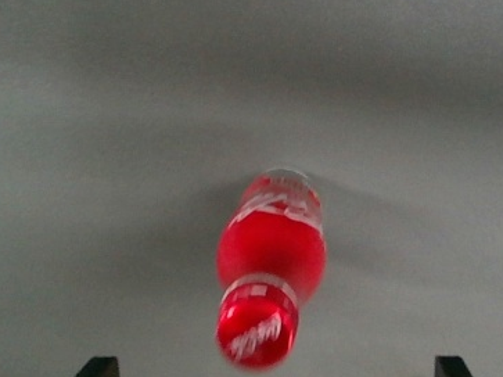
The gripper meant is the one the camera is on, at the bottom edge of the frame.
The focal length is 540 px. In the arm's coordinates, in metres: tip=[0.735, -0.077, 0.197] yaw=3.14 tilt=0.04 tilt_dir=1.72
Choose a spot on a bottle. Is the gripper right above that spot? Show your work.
Bottle: at (272, 248)
Spot straight below the gripper: (275, 329)
Offset right in the image ≈ -0.004 m
Offset up in the image ≈ 0.014 m
Image right, in the arm's axes = (cos(yaw), sin(yaw)) = (cos(3.14), sin(3.14)) = (-1.000, 0.002)
Image up, in the arm's axes = (-sin(yaw), cos(yaw)) = (-0.002, -1.000)
Move = offset right · image right + offset up · image up = -0.004 · (-1.000, 0.002) + 0.014 · (-0.002, -1.000) = (0.004, -0.014) m
New position = tip + move = (0.735, -0.077) + (0.004, -0.014) = (0.739, -0.091) m
Distance to move = √(0.004² + (-0.014)²) = 0.015 m
Lined up (within 0.02 m)? 0.015 < 0.02, so yes
